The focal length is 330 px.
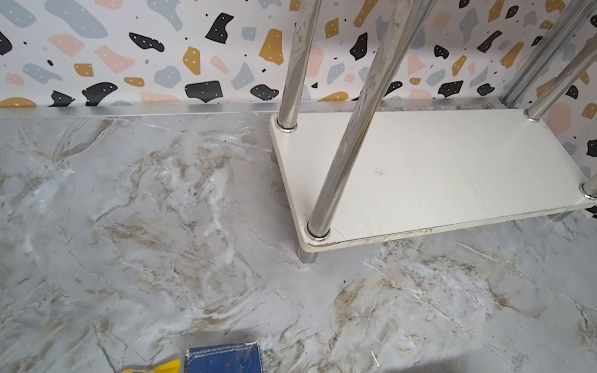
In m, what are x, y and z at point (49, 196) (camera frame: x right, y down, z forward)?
(-0.298, 0.014, 0.408)

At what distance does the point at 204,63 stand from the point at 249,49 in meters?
0.070

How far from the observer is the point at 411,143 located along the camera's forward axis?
478 mm

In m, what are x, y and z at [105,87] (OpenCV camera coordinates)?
(-0.277, -0.129, 0.508)

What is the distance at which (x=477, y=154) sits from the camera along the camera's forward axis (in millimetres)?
492

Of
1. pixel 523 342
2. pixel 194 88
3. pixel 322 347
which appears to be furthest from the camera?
pixel 194 88

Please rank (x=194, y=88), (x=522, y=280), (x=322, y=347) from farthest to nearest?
(x=194, y=88) > (x=522, y=280) > (x=322, y=347)

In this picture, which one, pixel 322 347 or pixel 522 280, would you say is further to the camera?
pixel 522 280

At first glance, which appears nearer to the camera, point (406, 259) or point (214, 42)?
point (406, 259)

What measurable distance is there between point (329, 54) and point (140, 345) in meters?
0.477

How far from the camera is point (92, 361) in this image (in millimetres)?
311

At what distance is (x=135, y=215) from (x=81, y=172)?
0.092 m

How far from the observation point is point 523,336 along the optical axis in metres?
0.401

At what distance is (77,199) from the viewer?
411mm

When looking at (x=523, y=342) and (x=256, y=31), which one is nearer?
(x=523, y=342)

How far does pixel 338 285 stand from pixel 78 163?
36.5 cm

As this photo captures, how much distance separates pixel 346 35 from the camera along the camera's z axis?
0.553 m

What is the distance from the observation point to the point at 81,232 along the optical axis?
1.274ft

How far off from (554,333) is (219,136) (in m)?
0.544

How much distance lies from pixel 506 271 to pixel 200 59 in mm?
540

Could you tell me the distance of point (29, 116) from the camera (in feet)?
1.547

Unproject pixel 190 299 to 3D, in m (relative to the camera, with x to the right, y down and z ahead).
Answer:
(-0.121, 0.121, 0.362)

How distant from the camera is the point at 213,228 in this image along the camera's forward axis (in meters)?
0.419
